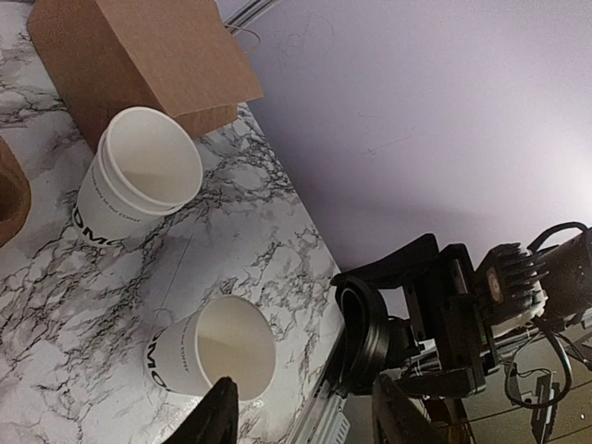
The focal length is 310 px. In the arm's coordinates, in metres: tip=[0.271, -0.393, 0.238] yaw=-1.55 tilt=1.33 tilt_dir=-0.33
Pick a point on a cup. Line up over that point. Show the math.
Cup: at (225, 339)
Going straight down, the gripper lands at: (87, 398)
Gap right in the image: about 0.083 m
Gap up in the image: about 0.074 m
Image right, in the arm's axes = (cos(yaw), sin(yaw)) = (cos(-1.55), sin(-1.55)) = (0.021, -1.000)
Image up, in the arm's axes = (-sin(yaw), cos(yaw)) = (1.000, 0.021)
Move = gap right * image right + gap up * image up = 0.083 * (0.021, -1.000) + 0.074 * (1.000, 0.021) = (0.076, -0.081) m
New position = tip + move = (0.271, -0.393) + (0.076, -0.081) = (0.347, -0.474) m
Length of the move = sqrt(0.076^2 + (-0.081)^2) = 0.111 m
Lined up before the move (within 0.02 m)? 0.111 >= 0.02, so no
